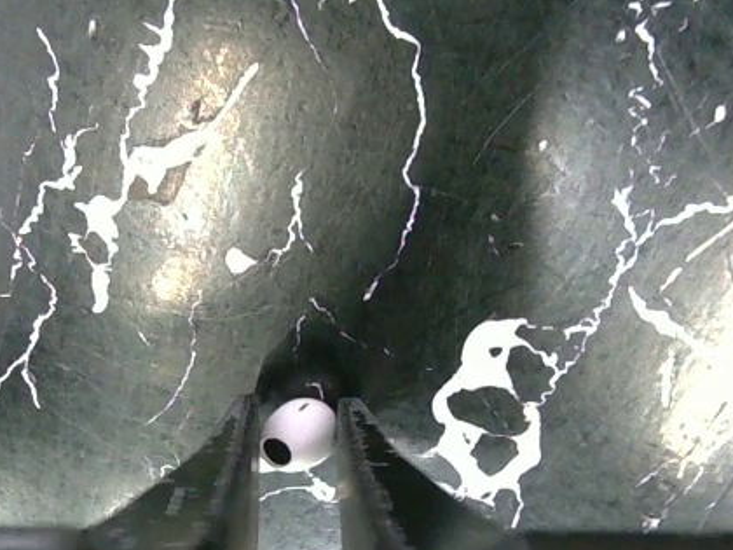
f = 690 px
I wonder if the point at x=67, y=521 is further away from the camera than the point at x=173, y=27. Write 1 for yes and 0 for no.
1
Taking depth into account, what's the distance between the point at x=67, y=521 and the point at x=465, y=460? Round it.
10 cm
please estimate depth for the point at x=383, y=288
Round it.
14 cm
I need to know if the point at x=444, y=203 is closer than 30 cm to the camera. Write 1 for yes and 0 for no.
1
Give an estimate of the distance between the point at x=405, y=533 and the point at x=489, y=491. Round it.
8 cm
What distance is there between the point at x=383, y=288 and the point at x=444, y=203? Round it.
2 cm
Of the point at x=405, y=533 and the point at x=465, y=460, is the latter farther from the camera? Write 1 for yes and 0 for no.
1
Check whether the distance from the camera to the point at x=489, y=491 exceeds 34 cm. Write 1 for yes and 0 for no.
0
